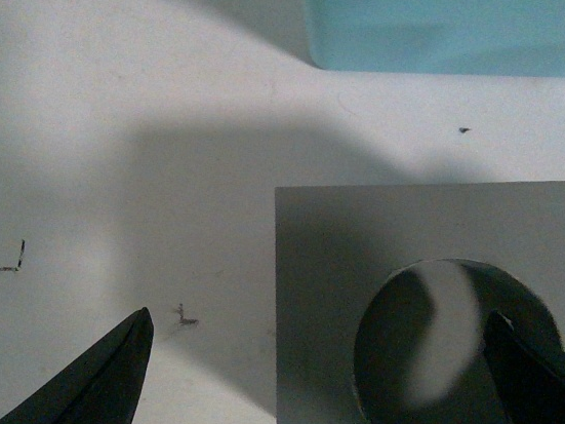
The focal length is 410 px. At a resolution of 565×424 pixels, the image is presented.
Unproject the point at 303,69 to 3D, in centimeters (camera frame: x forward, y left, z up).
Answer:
(20.0, -1.0, 6.9)

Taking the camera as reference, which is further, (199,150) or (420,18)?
(199,150)

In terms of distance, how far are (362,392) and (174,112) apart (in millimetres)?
154

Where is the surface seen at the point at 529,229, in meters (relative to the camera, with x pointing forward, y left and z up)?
(0.102, -0.061, -0.004)

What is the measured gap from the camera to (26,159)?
7.82 inches

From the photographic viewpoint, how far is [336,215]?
0.345 feet

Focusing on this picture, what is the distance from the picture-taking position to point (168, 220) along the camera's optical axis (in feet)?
0.62

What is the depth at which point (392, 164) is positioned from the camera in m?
0.19

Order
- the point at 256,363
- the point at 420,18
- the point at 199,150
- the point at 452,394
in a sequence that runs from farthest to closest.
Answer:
the point at 199,150, the point at 256,363, the point at 420,18, the point at 452,394

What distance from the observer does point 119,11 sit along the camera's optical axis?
0.21 meters

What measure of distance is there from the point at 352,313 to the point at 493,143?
0.430 ft

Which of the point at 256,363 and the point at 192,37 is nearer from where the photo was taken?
the point at 256,363

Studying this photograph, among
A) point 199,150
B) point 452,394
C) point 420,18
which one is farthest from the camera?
point 199,150

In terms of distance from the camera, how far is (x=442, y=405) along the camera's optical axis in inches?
4.23

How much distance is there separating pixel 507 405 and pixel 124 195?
0.17m

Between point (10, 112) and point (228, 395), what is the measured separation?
17.5 cm

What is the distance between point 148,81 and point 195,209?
0.07 metres

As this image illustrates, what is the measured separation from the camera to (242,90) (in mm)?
200

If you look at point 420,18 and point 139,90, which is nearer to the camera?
point 420,18

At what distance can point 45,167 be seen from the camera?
19.7 cm

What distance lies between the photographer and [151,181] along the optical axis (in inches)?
7.64

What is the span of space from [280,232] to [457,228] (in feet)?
0.14

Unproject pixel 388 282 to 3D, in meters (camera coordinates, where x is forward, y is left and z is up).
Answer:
(0.107, -0.028, -0.019)
